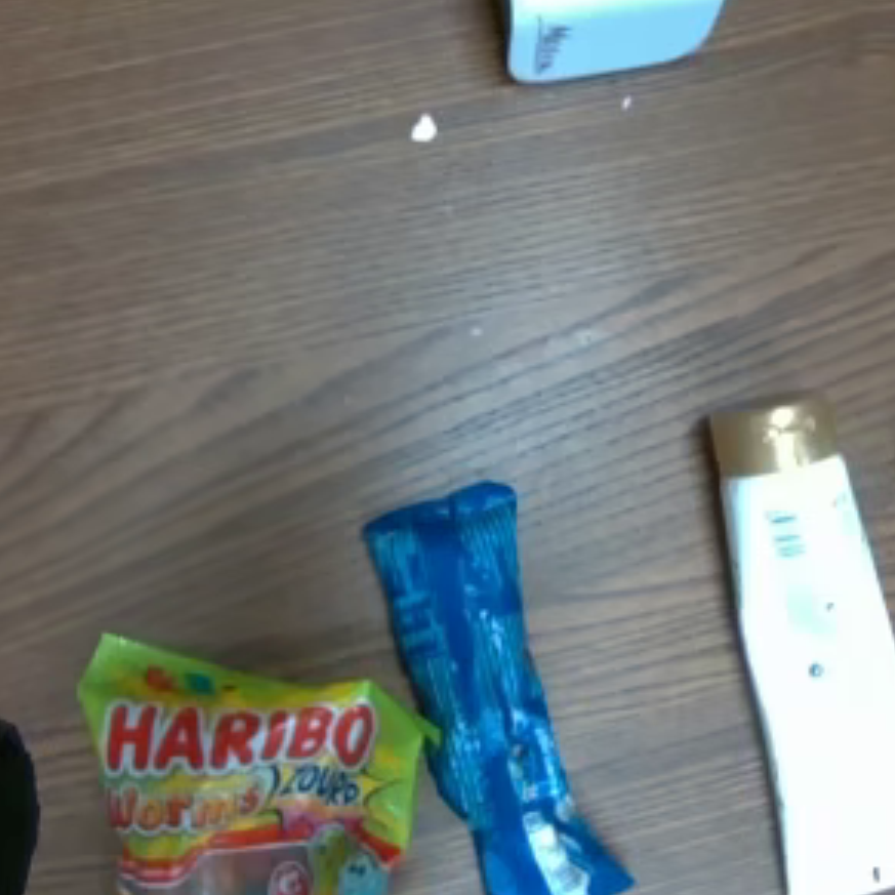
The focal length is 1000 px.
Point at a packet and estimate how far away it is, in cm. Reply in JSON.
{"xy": [256, 764], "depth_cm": 36.3}
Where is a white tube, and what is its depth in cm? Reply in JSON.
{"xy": [865, 828], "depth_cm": 41.3}
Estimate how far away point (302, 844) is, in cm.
37.2
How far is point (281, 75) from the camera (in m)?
0.420
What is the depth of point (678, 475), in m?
0.431
